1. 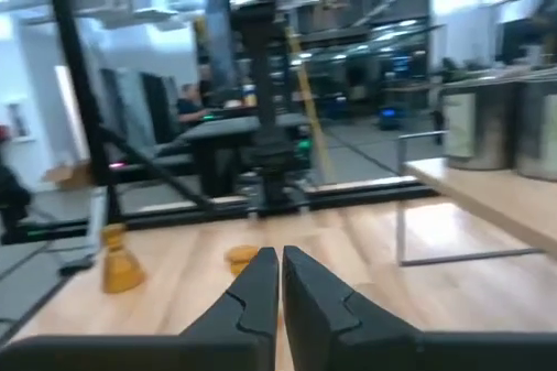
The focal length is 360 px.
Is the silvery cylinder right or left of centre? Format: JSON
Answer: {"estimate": "right"}
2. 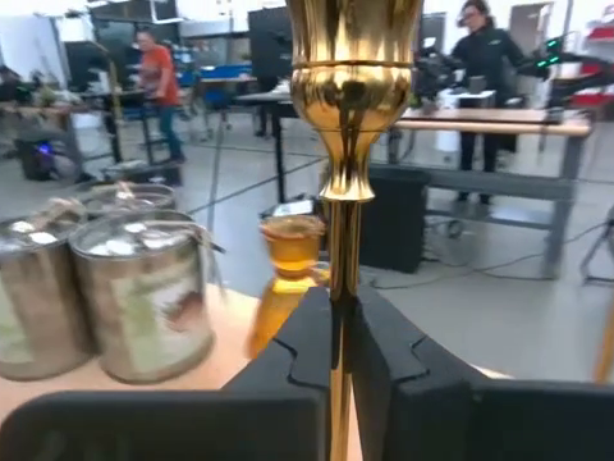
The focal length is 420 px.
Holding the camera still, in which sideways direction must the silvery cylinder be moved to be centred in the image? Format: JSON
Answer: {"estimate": "right"}
